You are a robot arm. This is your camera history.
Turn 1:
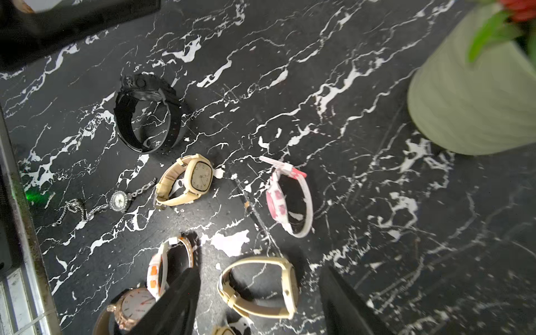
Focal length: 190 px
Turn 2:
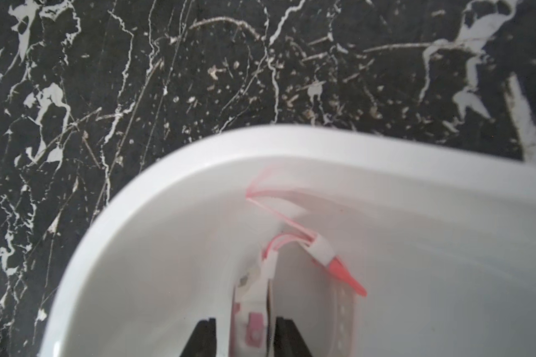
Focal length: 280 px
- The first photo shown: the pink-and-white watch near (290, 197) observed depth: 20cm
